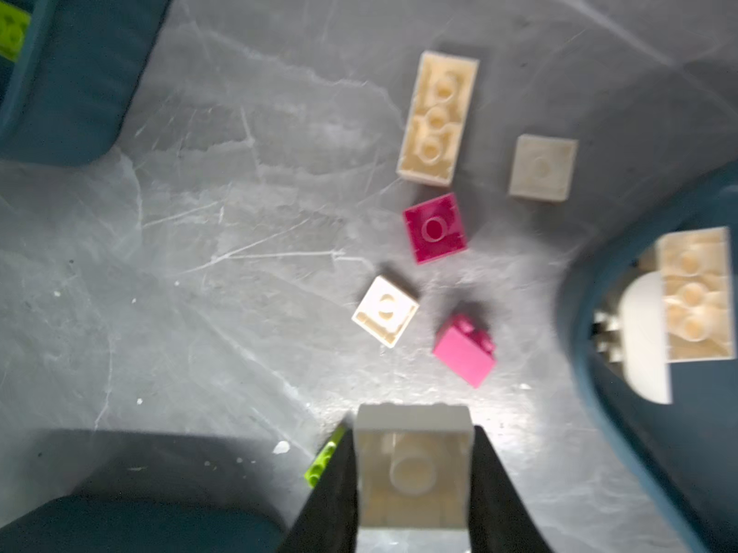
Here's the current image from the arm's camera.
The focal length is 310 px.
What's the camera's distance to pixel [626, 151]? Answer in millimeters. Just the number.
164
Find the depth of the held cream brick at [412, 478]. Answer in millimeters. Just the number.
78
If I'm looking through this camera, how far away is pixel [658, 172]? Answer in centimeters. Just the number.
16.0
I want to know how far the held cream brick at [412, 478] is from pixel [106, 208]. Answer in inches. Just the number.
11.6
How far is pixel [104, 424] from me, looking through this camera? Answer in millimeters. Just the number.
281
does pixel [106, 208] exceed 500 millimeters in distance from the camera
No
